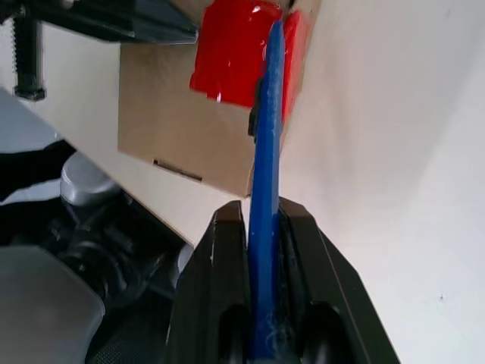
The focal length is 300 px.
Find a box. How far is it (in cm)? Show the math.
Location: (192, 136)
Edges: (185, 176), (188, 44)
Size in pixels = sqrt((188 - 185)**2 + (176 - 44)**2) = 132 px
True size ~ 7.0 cm
Depth = focal length * true size / size in pixels = 300 * 7.0 / 132 = 15.9 cm
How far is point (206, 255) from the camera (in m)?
0.065
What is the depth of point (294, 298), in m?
0.061
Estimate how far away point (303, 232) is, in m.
0.069
